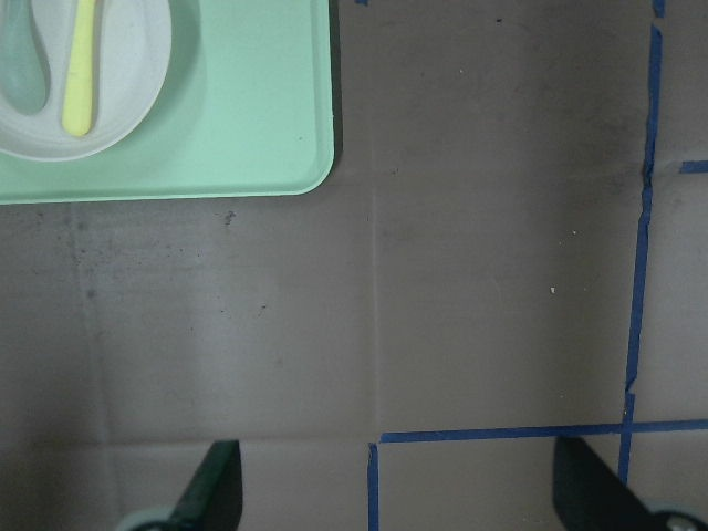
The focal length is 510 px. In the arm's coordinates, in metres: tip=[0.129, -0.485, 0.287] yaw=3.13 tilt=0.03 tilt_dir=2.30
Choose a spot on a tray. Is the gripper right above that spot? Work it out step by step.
Tray: at (237, 124)
Going straight down, the gripper lands at: (365, 291)
Error right in the picture ≈ -0.102 m
Error up in the picture ≈ 0.143 m
Picture right, in the arm's axes = (cos(yaw), sin(yaw)) = (cos(3.13), sin(3.13)) = (-1.000, 0.012)
Picture up, in the arm's axes = (-sin(yaw), cos(yaw)) = (-0.012, -1.000)
Move = error right × picture right + error up × picture up = -0.102 × (-1.000, 0.012) + 0.143 × (-0.012, -1.000) = (0.100, -0.144) m
Goal = tip + move = (0.129, -0.485) + (0.100, -0.144) = (0.229, -0.629) m
Length of the move = √(0.100² + (-0.144)²) = 0.175 m
Lined up (within 0.02 m)? 0.175 ≥ 0.02, so no
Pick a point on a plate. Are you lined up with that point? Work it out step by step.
Plate: at (134, 32)
Going straight down, the gripper lands at: (365, 291)
Error right in the picture ≈ -0.177 m
Error up in the picture ≈ 0.214 m
Picture right, in the arm's axes = (cos(yaw), sin(yaw)) = (cos(3.13), sin(3.13)) = (-1.000, 0.012)
Picture up, in the arm's axes = (-sin(yaw), cos(yaw)) = (-0.012, -1.000)
Move = error right × picture right + error up × picture up = -0.177 × (-1.000, 0.012) + 0.214 × (-0.012, -1.000) = (0.174, -0.216) m
Goal = tip + move = (0.129, -0.485) + (0.174, -0.216) = (0.303, -0.701) m
Length of the move = √(0.174² + (-0.216)²) = 0.277 m
Lined up (within 0.02 m)? 0.277 ≥ 0.02, so no
